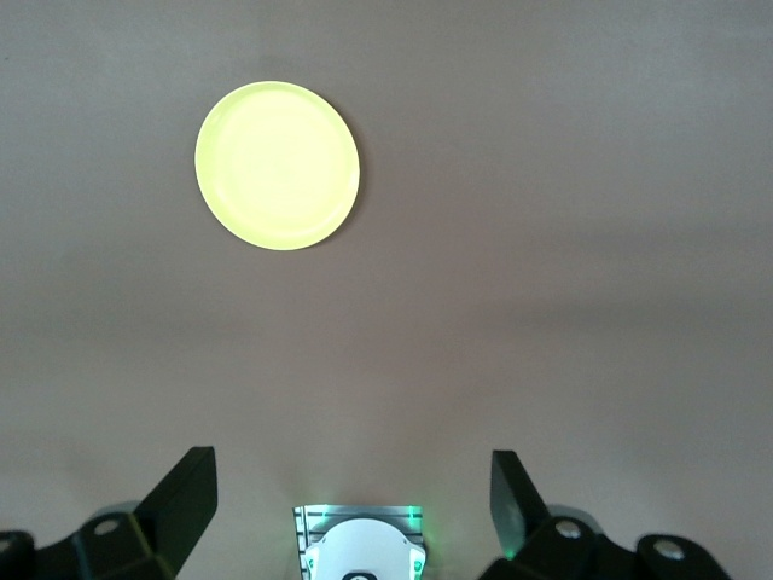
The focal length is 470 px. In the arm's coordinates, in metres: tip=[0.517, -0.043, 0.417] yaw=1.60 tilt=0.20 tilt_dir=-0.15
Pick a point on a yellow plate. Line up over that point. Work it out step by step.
Yellow plate: pixel (278, 162)
Going straight down, the gripper lands at: (388, 232)
Offset right in the picture ~ -0.126 m
Offset up in the picture ~ 0.084 m
Picture right, in the arm's axes = (cos(yaw), sin(yaw)) = (cos(1.60), sin(1.60)) = (-0.029, 1.000)
Picture up, in the arm's axes = (-sin(yaw), cos(yaw)) = (-1.000, -0.029)
Move = offset right * picture right + offset up * picture up = -0.126 * (-0.029, 1.000) + 0.084 * (-1.000, -0.029) = (-0.080, -0.128) m
Goal = tip + move = (0.517, -0.043) + (-0.080, -0.128) = (0.437, -0.171) m
Length of the move = sqrt((-0.080)**2 + (-0.128)**2) = 0.151 m
Lined up already (within 0.02 m)? 0.151 >= 0.02, so no
